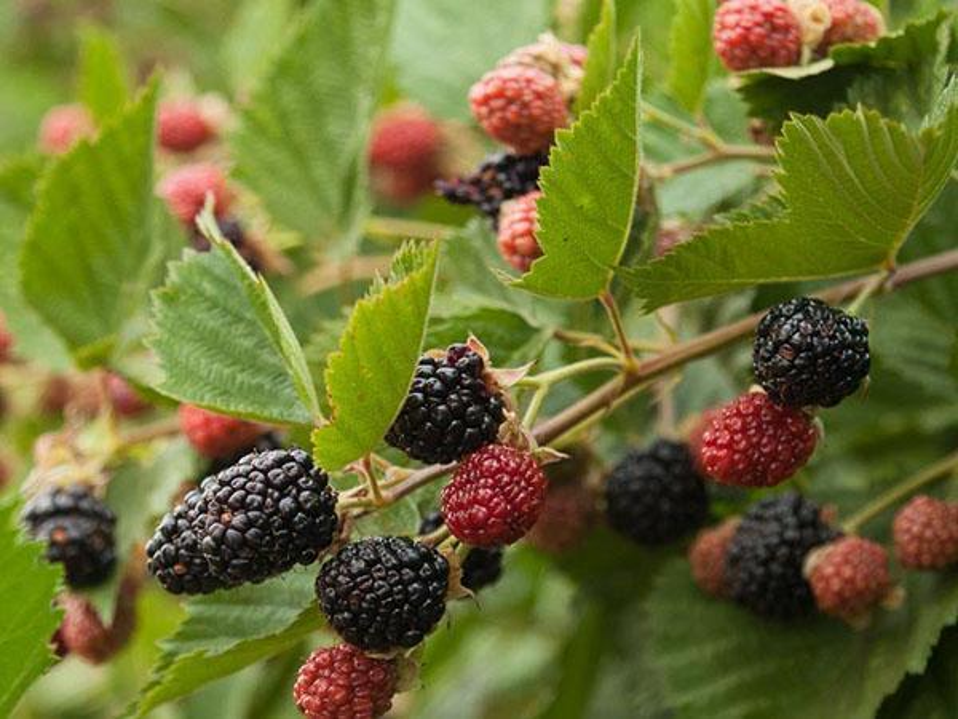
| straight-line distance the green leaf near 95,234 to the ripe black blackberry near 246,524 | 124 millimetres |
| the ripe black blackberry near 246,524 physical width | 17 millimetres |
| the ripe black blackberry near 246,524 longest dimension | 29 millimetres |
